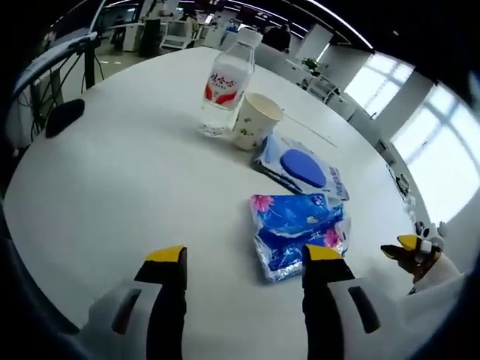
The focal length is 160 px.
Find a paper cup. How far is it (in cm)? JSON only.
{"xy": [253, 121], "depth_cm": 21.2}
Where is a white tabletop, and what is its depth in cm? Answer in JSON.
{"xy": [112, 187], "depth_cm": 13.9}
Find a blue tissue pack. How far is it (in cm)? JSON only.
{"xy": [297, 232], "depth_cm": 16.4}
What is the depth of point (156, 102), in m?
0.25
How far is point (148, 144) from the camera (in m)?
0.19
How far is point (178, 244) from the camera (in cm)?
14.3
